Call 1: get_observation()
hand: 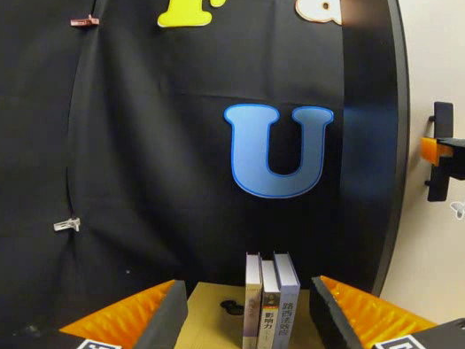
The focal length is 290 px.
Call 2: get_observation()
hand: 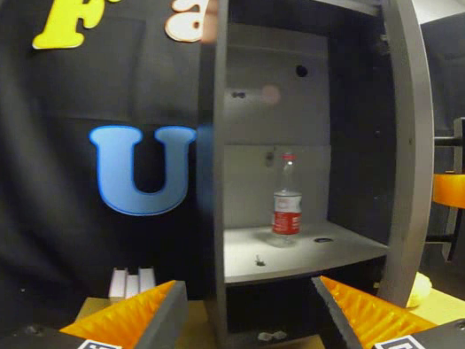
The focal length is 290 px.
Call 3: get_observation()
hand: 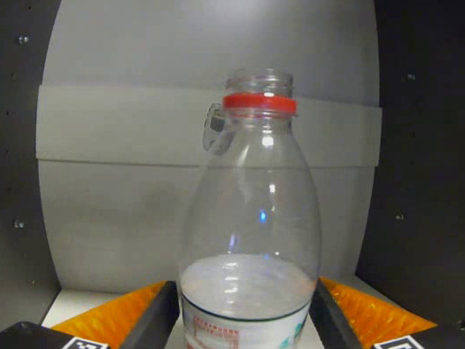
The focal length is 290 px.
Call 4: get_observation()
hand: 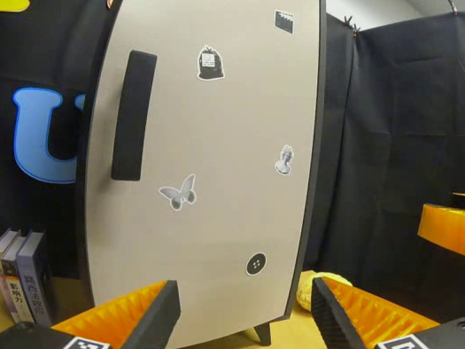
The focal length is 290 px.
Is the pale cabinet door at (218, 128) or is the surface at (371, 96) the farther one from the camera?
The surface at (371, 96).

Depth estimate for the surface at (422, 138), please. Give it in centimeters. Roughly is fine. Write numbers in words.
One hundred two centimetres.

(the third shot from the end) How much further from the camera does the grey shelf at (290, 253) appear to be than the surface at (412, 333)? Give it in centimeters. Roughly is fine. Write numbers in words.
Forty-eight centimetres.

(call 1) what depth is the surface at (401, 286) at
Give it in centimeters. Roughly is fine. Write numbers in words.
Thirty-seven centimetres.

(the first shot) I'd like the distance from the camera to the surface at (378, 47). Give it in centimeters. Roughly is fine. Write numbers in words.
Thirty-eight centimetres.

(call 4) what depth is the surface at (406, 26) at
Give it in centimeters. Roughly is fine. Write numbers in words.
One hundred two centimetres.

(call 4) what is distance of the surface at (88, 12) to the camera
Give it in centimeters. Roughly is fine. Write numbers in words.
Seventy centimetres.

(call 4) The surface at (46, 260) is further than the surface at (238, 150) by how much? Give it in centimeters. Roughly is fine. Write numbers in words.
Fifteen centimetres.

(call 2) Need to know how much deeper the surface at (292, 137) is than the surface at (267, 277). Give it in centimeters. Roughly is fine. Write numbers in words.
Thirty centimetres.

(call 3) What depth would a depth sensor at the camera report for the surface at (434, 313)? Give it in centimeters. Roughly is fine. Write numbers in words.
Nineteen centimetres.

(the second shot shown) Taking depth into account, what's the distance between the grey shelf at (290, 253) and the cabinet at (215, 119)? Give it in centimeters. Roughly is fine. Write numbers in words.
Thirty-five centimetres.

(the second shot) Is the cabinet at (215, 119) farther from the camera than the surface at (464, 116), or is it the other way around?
The surface at (464, 116).

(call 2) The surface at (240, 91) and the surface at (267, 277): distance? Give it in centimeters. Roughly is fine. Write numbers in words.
Fifty-two centimetres.

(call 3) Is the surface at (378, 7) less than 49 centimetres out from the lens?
Yes.

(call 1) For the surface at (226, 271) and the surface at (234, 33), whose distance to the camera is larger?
The surface at (226, 271).

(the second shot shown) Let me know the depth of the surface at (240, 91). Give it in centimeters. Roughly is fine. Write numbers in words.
Seventy-two centimetres.

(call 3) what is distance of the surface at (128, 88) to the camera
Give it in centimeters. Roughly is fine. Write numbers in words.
Twenty-three centimetres.

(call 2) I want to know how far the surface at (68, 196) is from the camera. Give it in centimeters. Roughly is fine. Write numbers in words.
Seventy-six centimetres.

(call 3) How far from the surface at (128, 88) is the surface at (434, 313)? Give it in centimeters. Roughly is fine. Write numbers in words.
Thirty-eight centimetres.

